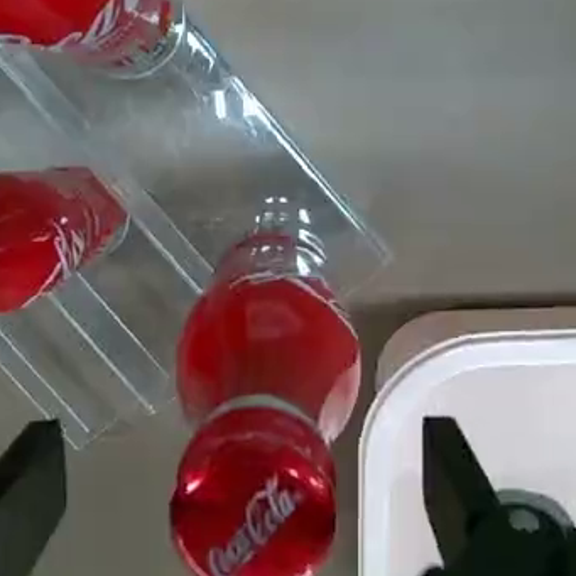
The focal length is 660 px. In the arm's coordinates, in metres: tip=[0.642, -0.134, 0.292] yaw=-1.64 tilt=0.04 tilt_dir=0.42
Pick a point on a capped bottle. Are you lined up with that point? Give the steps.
Capped bottle: at (267, 467)
Where the gripper would land: (248, 426)
Error right in the picture ≈ 0.007 m
Error up in the picture ≈ 0.014 m (measured in the arm's xy plane; from this camera angle, the point appears below the landing spot)
Picture right, in the arm's axes = (cos(yaw), sin(yaw)) = (cos(-1.64), sin(-1.64)) = (-0.069, -0.998)
Picture up, in the arm's axes = (-sin(yaw), cos(yaw)) = (0.998, -0.069)
Move = error right × picture right + error up × picture up = 0.007 × (-0.069, -0.998) + 0.014 × (0.998, -0.069) = (0.013, -0.008) m
New position = tip + move = (0.642, -0.134) + (0.013, -0.008) = (0.655, -0.142) m
Distance to move = √(0.013² + (-0.008)²) = 0.015 m
Lined up (within 0.02 m)? 0.015 < 0.02, so yes
